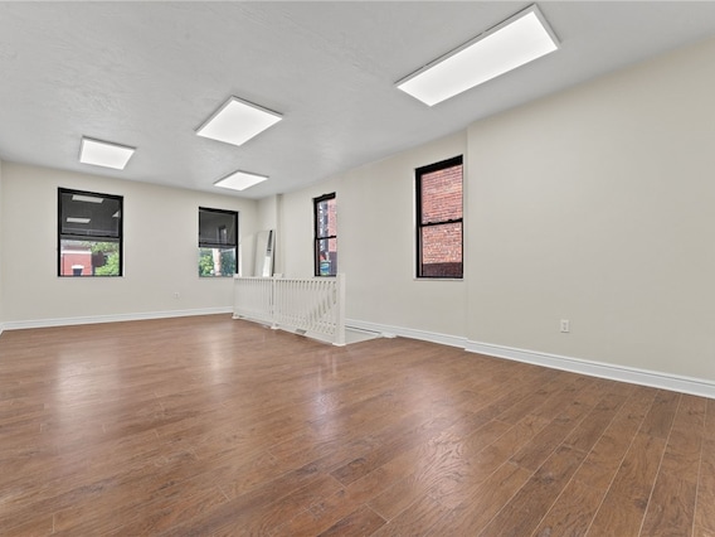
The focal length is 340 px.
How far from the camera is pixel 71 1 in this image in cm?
214

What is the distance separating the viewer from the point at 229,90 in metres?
3.21

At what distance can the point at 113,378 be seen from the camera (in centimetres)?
294

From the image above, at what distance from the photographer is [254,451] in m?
1.76

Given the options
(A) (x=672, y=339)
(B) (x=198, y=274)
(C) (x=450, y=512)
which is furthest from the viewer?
(B) (x=198, y=274)

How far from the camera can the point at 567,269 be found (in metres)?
3.29

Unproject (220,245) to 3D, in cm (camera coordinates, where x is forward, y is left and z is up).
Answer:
(786, 320, 55)

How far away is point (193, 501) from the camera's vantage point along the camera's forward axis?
137 centimetres

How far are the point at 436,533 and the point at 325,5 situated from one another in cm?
289

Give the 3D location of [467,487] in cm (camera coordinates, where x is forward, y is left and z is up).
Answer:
(148, -48, -95)

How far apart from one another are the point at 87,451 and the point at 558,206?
13.3 ft

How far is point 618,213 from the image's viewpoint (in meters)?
2.98

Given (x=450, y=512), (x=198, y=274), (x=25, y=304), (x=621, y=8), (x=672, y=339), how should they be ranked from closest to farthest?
(x=450, y=512)
(x=621, y=8)
(x=672, y=339)
(x=25, y=304)
(x=198, y=274)

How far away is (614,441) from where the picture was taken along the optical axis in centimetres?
190

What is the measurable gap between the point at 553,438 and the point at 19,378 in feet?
13.6

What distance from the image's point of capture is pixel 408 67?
9.52 ft

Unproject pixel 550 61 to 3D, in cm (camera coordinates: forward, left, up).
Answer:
(284, -160, 172)

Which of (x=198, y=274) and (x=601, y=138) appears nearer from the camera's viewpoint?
(x=601, y=138)

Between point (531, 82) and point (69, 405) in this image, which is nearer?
point (69, 405)

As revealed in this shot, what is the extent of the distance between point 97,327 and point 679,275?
7.61 meters

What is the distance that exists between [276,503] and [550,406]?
1.97 metres

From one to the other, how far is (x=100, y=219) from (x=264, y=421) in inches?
244

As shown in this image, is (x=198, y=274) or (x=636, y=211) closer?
(x=636, y=211)
